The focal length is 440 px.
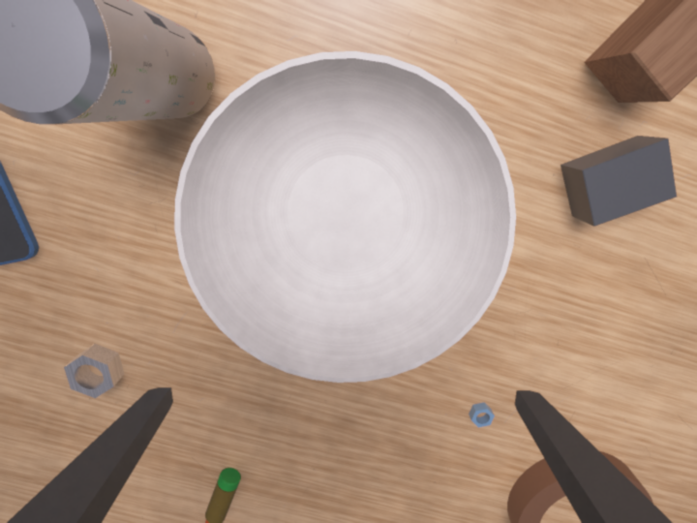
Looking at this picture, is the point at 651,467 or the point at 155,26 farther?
the point at 651,467

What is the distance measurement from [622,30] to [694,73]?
1.93 inches

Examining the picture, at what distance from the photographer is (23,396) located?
1.133 ft

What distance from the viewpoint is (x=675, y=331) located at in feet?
1.081

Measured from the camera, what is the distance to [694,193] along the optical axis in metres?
0.295

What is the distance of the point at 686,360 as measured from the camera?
0.338 meters

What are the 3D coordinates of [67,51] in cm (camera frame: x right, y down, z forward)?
(-9.2, -6.9, 14.3)

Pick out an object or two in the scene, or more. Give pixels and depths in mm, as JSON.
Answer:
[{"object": "can", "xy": [99, 63], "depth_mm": 146}, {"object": "nut", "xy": [485, 417], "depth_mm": 350}, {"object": "marker", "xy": [223, 495], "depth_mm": 356}, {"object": "block", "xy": [620, 179], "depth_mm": 262}, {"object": "bowl", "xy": [345, 216], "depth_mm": 295}]

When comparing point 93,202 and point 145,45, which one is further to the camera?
point 93,202

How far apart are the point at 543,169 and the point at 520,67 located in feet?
0.216

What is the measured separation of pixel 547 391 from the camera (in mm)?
346

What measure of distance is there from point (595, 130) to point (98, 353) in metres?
0.378

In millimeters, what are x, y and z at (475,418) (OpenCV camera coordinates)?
(100, 124, 344)

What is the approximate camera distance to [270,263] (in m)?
0.295

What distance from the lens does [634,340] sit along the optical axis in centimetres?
33.2

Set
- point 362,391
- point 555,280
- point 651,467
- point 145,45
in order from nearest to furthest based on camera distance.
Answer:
point 145,45
point 555,280
point 362,391
point 651,467

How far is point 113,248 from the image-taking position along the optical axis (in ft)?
1.002

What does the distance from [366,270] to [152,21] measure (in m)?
0.188
